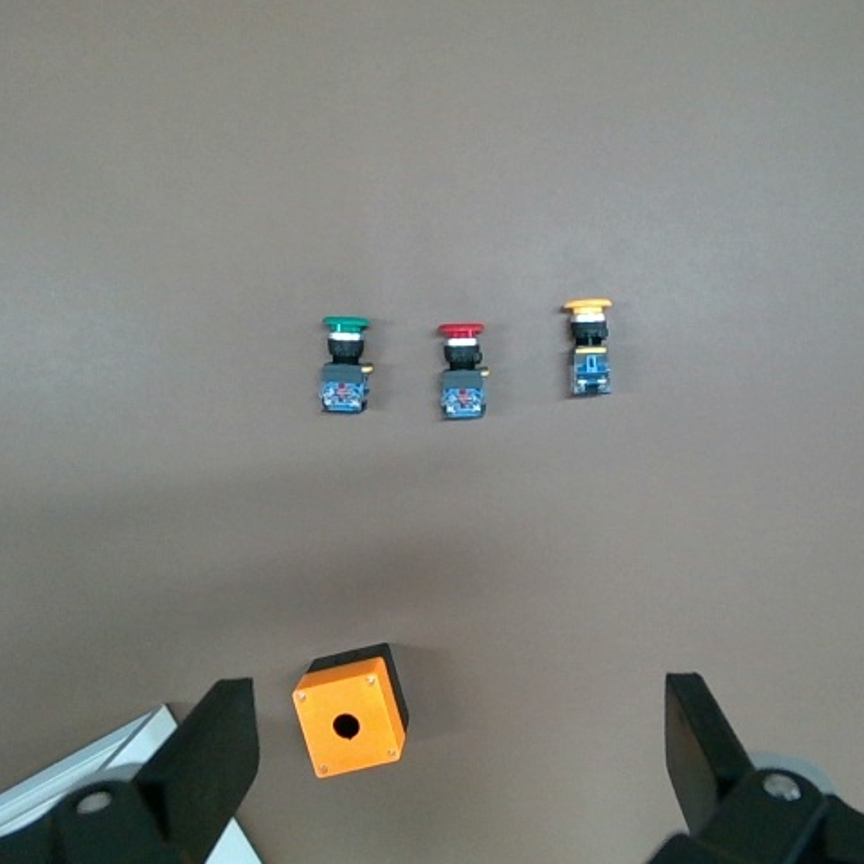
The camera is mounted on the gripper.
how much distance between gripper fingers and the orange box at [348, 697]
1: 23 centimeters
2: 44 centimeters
2
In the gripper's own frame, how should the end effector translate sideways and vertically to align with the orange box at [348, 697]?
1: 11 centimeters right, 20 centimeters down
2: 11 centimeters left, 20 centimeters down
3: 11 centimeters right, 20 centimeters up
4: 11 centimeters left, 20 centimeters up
2
